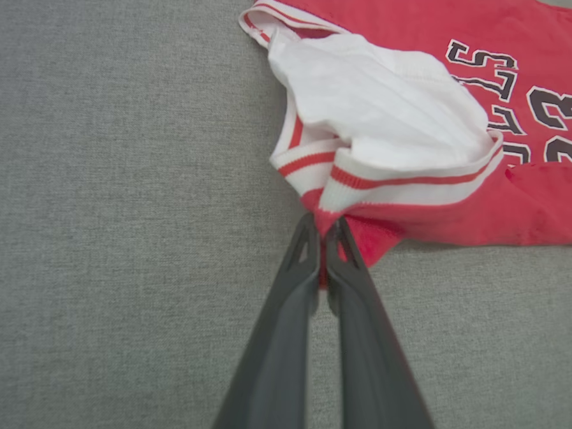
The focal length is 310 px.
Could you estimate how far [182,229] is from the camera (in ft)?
0.540

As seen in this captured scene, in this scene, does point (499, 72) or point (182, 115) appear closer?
point (182, 115)

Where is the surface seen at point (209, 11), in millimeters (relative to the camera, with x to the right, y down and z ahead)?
(-51, -136, 205)

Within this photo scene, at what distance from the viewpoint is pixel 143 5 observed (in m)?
0.200

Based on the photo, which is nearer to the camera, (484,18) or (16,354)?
(16,354)

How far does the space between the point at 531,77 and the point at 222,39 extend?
0.809ft

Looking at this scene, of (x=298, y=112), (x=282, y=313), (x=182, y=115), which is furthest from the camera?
(x=182, y=115)

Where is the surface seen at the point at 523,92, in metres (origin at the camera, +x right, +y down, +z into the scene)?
(0.189, -0.098, 0.225)

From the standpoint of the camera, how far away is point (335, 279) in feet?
0.258

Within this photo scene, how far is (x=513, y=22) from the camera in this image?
0.247 meters

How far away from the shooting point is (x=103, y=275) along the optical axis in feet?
0.510

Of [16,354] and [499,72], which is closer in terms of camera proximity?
[16,354]

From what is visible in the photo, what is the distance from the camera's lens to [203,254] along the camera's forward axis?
0.536ft

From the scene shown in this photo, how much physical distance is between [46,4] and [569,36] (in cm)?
44.1

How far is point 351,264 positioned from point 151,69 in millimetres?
173

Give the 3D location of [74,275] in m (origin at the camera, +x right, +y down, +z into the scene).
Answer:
(-0.099, 0.028, 0.154)

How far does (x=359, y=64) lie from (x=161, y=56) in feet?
0.399

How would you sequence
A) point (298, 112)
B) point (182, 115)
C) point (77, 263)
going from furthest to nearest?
point (182, 115) > point (77, 263) > point (298, 112)

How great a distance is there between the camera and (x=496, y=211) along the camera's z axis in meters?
0.175

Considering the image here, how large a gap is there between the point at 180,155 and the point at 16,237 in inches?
3.35

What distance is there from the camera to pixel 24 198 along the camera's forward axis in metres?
0.158

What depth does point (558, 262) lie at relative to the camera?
193mm

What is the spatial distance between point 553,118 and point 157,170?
29.0cm
